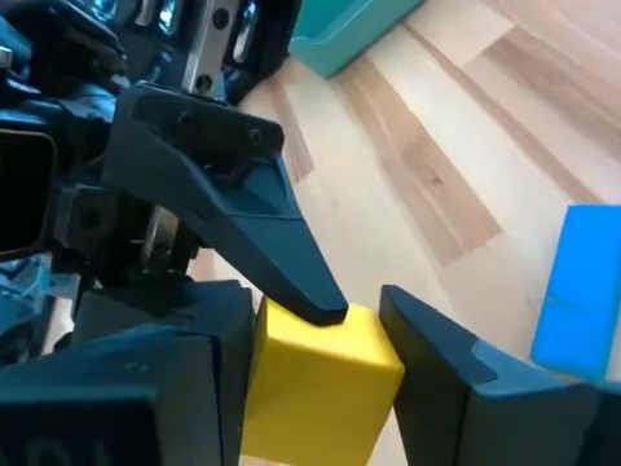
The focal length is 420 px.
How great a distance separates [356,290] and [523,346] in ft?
0.339

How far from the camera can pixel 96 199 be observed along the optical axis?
0.426ft

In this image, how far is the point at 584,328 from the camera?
18.0cm

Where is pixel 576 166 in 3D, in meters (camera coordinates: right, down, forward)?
(0.137, -0.035, 0.229)

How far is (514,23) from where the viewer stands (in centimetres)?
30.5

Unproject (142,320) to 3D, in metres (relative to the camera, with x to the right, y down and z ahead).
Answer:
(-0.050, 0.026, 0.121)

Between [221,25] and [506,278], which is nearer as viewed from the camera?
[221,25]

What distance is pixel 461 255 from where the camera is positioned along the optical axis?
0.804 feet

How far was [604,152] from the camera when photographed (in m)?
0.224

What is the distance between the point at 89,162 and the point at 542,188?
22.1cm

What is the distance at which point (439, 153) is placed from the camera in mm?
291

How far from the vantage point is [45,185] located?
13.0 centimetres

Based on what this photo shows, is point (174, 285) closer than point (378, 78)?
Yes

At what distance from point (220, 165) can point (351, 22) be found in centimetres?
31.1

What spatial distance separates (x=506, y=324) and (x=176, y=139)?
179 mm

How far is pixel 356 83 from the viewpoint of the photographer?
15.40 inches

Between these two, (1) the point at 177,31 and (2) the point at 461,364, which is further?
(1) the point at 177,31

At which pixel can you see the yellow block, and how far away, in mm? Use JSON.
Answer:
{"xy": [316, 376], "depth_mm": 86}
